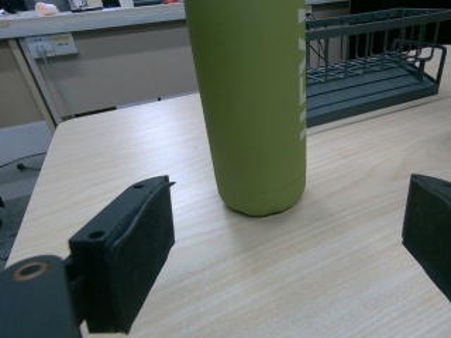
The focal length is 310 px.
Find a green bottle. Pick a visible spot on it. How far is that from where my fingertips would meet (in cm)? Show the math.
Where the fingertips would meet: pixel (290, 189), depth ≈ 11.4 cm
Green bottle: pixel (247, 31), depth ≈ 16.1 cm
Forward = object depth - fingertip depth = 16.1 - 11.4 = 4.7 cm
Right of the fingertips ≈ -1.9 cm
Down from the fingertips ≈ -8.0 cm
Distance = √(forward² + right² + down²) = √(4.7² + (-1.9)² + (-8.0)²) = 9.5 cm
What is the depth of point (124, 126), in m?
0.41
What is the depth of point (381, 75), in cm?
42.9
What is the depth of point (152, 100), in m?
1.59
